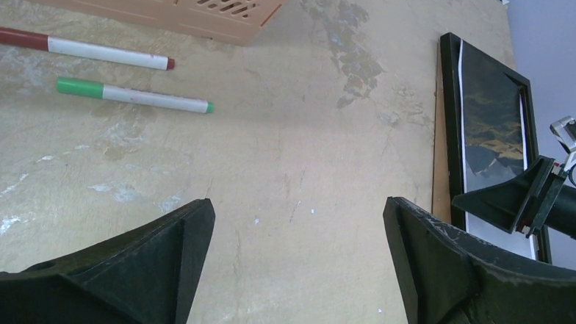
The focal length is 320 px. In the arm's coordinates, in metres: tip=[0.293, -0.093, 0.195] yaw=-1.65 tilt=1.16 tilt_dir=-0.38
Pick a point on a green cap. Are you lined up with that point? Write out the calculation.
Green cap: pixel (76, 87)
Going straight down, the gripper lands at: (197, 214)
Error right in the picture: about -0.106 m
Error up in the picture: about 0.097 m
Picture right, in the arm's axes = (cos(yaw), sin(yaw)) = (cos(-1.65), sin(-1.65)) = (-0.079, -0.997)
Picture up, in the arm's axes = (-sin(yaw), cos(yaw)) = (0.997, -0.079)
Move = error right * picture right + error up * picture up = -0.106 * (-0.079, -0.997) + 0.097 * (0.997, -0.079) = (0.105, 0.098) m
Goal = tip + move = (0.293, -0.093) + (0.105, 0.098) = (0.398, 0.005) m
Length of the move = sqrt(0.105^2 + 0.098^2) = 0.144 m
Lined up (within 0.02 m)? 0.144 >= 0.02, so no
